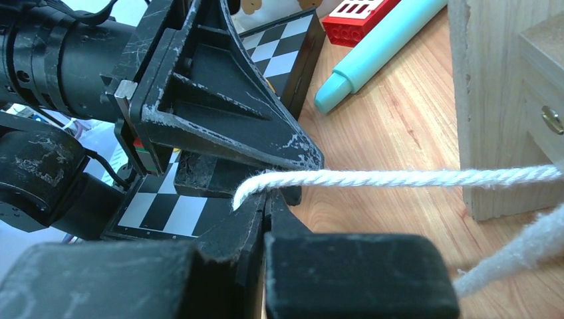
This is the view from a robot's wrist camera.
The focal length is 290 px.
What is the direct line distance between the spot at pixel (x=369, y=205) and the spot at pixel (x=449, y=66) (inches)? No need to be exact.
6 inches

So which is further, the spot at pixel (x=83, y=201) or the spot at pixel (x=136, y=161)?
The spot at pixel (x=83, y=201)

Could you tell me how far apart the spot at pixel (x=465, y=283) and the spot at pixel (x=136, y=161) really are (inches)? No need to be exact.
7 inches

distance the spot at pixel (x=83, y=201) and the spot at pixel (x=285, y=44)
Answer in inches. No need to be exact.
11 inches

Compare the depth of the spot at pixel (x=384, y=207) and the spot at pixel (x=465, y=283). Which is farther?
The spot at pixel (x=384, y=207)

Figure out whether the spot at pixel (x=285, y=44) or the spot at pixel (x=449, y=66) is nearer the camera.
The spot at pixel (x=449, y=66)

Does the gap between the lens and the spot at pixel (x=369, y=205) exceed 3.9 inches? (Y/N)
Y

